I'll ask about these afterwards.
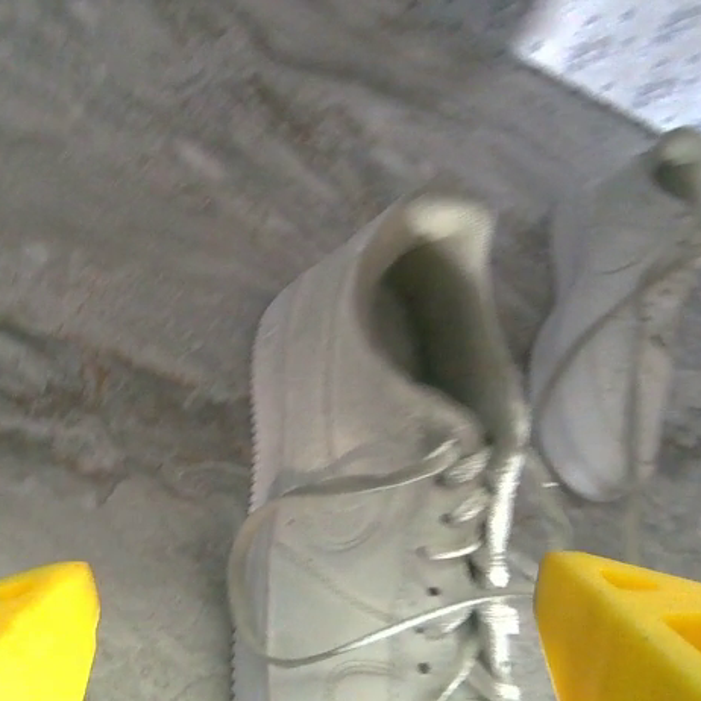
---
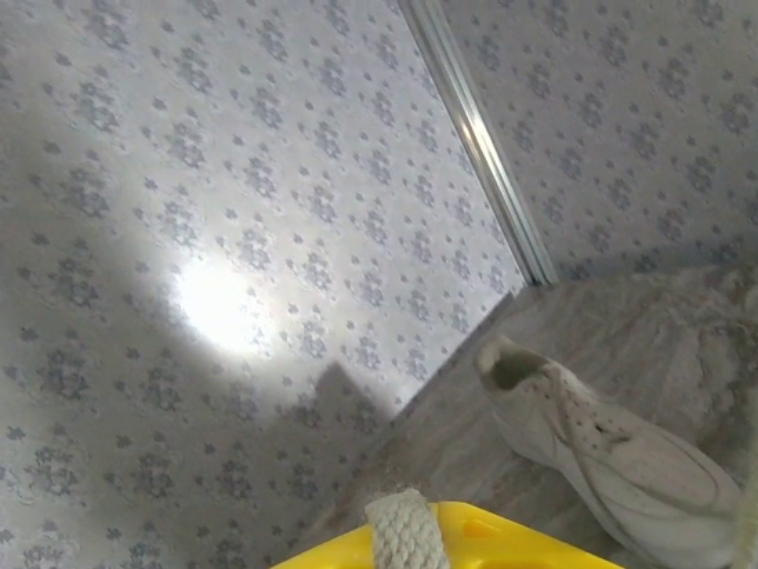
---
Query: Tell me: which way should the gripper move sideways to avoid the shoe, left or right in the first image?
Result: left
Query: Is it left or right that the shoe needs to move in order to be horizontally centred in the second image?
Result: left
